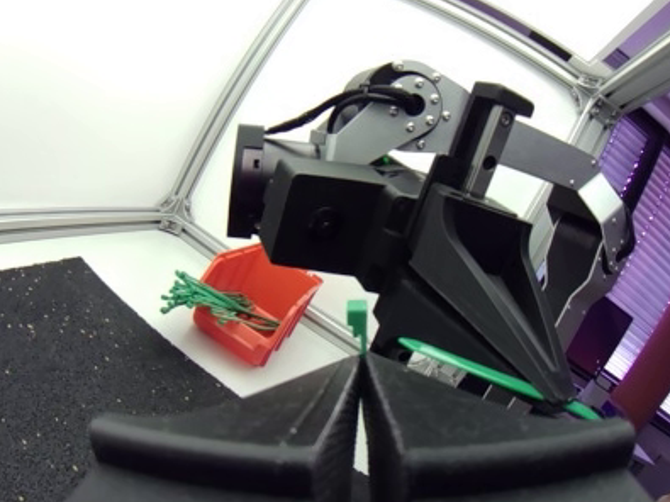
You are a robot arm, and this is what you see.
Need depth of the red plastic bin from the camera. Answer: The red plastic bin sits 724 mm from the camera.
